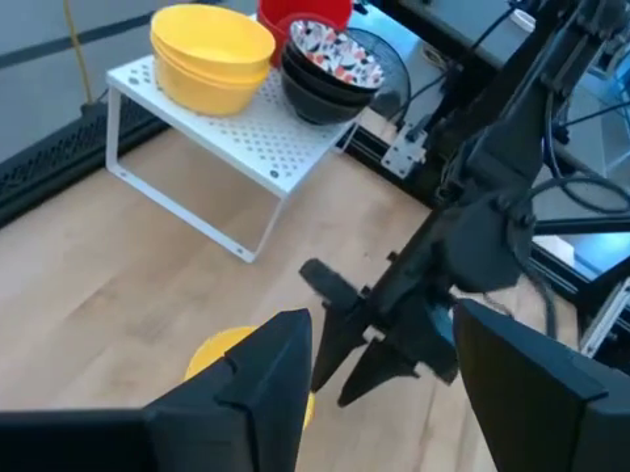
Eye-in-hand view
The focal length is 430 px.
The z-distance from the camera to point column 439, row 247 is 0.301 m.
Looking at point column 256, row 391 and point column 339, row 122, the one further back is point column 339, row 122.
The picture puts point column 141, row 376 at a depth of 0.401 m.
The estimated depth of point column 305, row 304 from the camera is 0.519 m.
